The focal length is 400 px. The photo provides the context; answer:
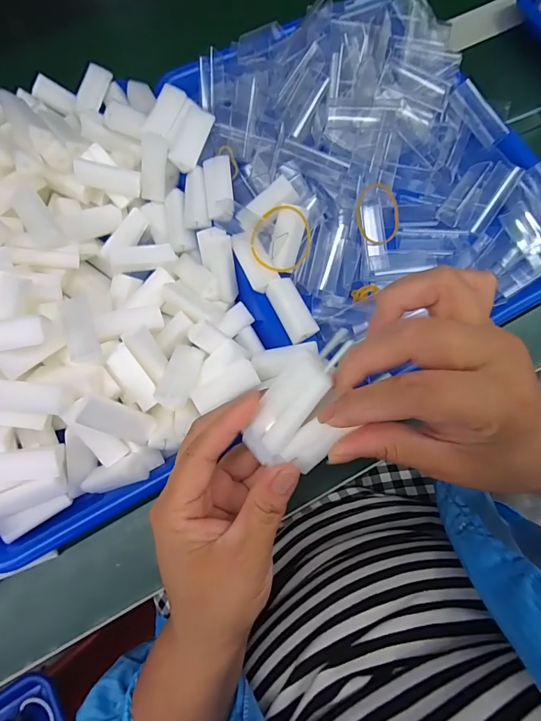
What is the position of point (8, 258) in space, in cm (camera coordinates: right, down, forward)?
(-17.3, -6.7, 26.6)

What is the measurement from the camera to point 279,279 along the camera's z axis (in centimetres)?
28.6

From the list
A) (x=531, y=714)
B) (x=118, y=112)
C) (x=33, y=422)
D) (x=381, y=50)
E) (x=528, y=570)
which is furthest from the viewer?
(x=381, y=50)

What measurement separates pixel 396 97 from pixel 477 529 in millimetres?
344

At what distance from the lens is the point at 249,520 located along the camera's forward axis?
0.641 ft

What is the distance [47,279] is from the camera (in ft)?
0.889

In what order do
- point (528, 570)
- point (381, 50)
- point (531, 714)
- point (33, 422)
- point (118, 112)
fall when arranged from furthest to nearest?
1. point (381, 50)
2. point (118, 112)
3. point (33, 422)
4. point (528, 570)
5. point (531, 714)

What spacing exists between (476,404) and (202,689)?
200mm

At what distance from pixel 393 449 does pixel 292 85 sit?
1.007 ft

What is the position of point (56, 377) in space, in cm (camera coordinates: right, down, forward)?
(-13.6, 1.1, 25.5)

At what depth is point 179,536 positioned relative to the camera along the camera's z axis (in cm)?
19.8

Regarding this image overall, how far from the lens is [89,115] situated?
30.0cm

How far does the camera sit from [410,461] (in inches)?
7.43

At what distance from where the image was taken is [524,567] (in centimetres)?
22.6

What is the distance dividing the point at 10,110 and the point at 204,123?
0.139 metres

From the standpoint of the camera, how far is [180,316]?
11.42 inches

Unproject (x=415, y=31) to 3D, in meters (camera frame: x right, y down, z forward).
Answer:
(0.123, -0.279, 0.341)

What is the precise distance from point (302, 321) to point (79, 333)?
0.145m

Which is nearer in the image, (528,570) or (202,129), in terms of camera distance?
(528,570)

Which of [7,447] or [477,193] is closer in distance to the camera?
[7,447]

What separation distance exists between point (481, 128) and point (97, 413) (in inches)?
14.26

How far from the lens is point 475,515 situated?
0.282 meters

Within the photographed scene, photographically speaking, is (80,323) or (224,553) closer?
(224,553)
